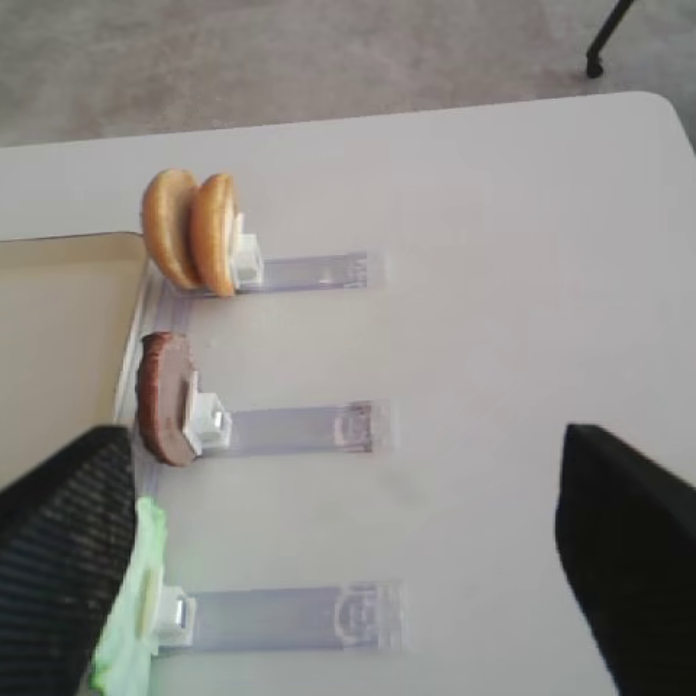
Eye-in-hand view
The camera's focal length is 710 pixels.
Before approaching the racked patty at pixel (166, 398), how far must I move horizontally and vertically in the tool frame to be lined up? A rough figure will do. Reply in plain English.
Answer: It's 0.11m to the left and 0.13m down.
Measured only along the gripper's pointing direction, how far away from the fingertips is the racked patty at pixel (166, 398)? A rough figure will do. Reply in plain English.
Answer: I'd say 0.28m.
